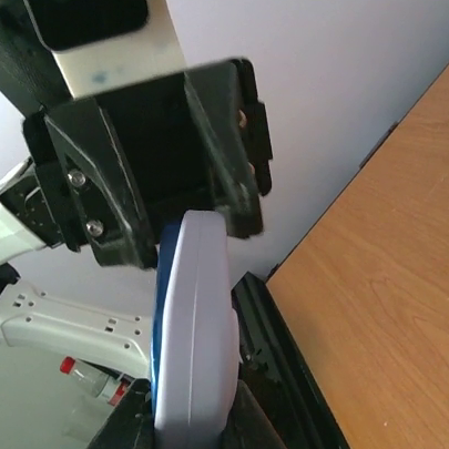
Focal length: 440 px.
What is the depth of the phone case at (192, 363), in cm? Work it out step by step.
Physical size ≈ 1.5 cm
Edges: (150, 363), (237, 363)
Apparent size = 237 − 150 = 87 px
Distance from the camera = focal length × physical size ÷ apparent size = 440 × 1.5 ÷ 87 = 7.6 cm
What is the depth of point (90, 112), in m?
0.151
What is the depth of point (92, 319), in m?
0.454
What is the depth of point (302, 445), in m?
0.423
